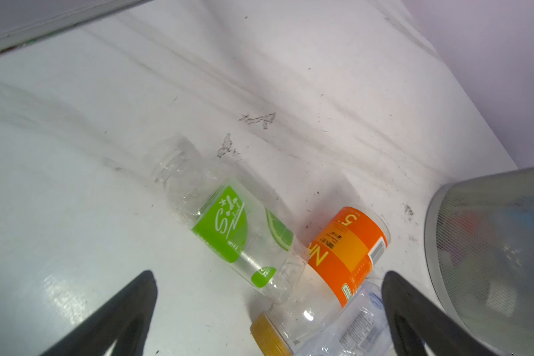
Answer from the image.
The straight-line distance between the gripper tips and the orange-label bottle is 13.9 cm.
